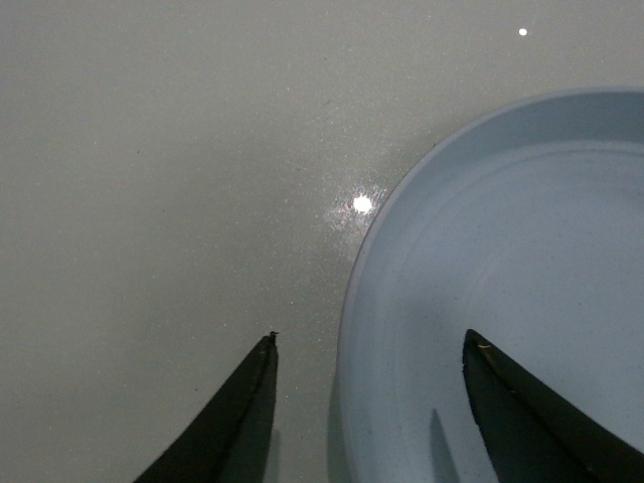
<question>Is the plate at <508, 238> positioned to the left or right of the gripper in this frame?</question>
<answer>right</answer>
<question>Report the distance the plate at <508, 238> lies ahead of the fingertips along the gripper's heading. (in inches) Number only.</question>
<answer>2.0</answer>
